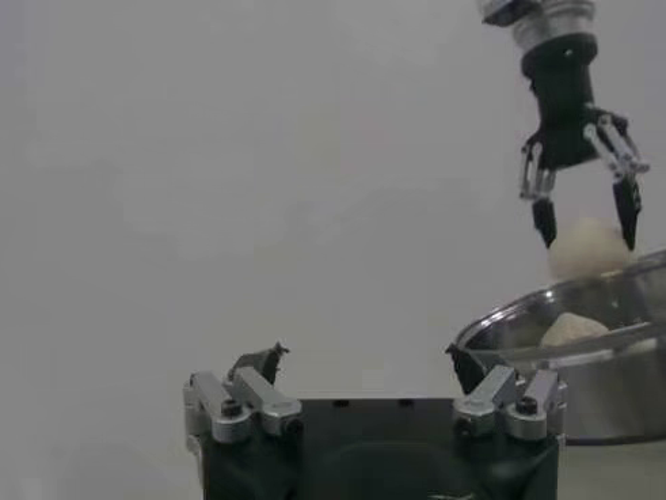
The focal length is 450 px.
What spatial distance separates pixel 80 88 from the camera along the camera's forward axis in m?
0.637

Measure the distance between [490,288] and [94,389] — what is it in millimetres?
615

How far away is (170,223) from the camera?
64.7cm

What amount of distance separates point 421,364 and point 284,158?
0.376 metres

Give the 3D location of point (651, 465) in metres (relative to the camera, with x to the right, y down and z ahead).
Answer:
(0.203, 0.137, 0.277)

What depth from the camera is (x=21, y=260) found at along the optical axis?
62.3 cm

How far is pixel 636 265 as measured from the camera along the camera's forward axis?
1.642 ft

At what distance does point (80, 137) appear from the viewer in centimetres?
63.5

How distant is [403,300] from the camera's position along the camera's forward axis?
0.698m

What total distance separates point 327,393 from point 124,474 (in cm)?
31.1

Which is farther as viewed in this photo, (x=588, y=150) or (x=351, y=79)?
(x=351, y=79)

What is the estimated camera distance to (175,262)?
64.7cm

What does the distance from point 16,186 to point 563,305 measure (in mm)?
737

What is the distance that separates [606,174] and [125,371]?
84.7 cm

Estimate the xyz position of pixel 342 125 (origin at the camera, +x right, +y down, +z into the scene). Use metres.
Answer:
(0.015, -0.193, 0.701)

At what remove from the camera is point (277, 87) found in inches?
26.83

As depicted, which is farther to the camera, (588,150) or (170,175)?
(170,175)

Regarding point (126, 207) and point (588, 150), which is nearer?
point (588, 150)

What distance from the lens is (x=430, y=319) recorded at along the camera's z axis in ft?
2.294

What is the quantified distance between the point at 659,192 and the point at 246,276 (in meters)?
0.735

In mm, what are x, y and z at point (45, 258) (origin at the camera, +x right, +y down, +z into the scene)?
(-401, 12, 627)
